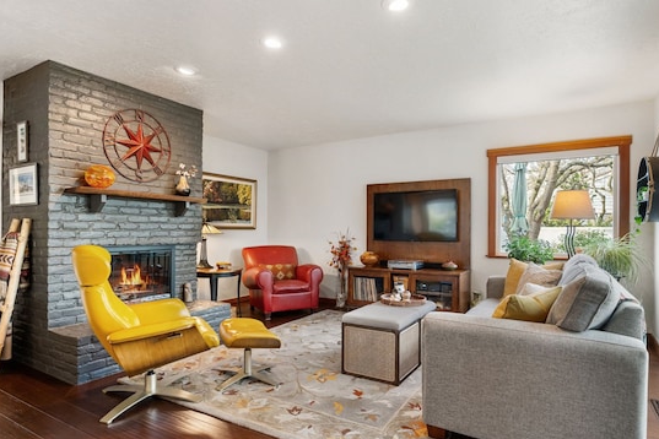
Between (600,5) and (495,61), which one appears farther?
(495,61)

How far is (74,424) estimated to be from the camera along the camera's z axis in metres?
2.25

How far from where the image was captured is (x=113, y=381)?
115 inches

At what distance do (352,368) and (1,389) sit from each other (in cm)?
251

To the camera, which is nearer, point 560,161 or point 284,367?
point 284,367

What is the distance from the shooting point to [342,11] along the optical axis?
2432 mm

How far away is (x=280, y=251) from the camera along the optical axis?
5.78 meters

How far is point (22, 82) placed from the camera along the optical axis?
3.40m

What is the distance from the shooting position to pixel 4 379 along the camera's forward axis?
116 inches

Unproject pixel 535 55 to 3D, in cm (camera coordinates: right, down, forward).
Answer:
(156, -124, 302)

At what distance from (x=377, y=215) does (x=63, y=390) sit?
406 cm

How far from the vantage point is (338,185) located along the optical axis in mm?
6035

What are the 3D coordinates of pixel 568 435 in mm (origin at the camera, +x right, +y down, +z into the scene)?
(1059, 959, 1713)

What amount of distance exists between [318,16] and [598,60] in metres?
2.25

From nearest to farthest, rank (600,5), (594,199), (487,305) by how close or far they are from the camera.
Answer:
1. (600,5)
2. (487,305)
3. (594,199)

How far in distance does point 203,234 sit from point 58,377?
2506 mm

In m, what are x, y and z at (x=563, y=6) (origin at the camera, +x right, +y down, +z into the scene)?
(1.38, -1.25, 2.36)

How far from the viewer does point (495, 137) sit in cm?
488

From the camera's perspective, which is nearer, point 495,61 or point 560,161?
point 495,61

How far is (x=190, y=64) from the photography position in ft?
10.6

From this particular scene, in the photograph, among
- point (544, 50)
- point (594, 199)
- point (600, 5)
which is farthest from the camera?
point (594, 199)

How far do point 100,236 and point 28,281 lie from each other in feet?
2.10

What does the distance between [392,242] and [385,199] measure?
2.00 feet
